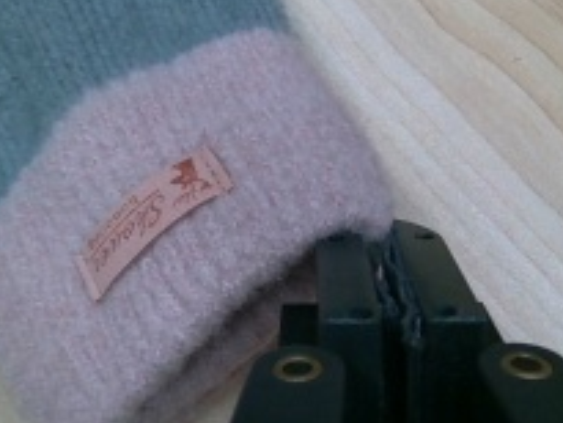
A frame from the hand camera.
What is the depth value of pixel (226, 193)? In centimetres, please. No need to be exact.
Answer:
about 12 cm
Which one is deeper in the image, pixel (37, 256) or pixel (396, 407)?
Answer:
pixel (37, 256)
Please determine how far apart pixel (377, 20) and pixel (15, 221) are. In centimetres, please. No need to be exact.
Answer:
about 11 cm
Of pixel (9, 23) and pixel (352, 369), which is a longer way from the camera?
Answer:
pixel (9, 23)
Straight-line distance, pixel (396, 407) to pixel (37, 256)? In centimetres, please. No need to be exact.
Answer:
about 9 cm
Say the depth of pixel (15, 221). In centimetres, please. No need to be exact.
Answer:
about 14 cm
Next, the distance between pixel (226, 193) and pixel (9, 23). In centimetres, please. No need to be exact.
Answer:
about 8 cm
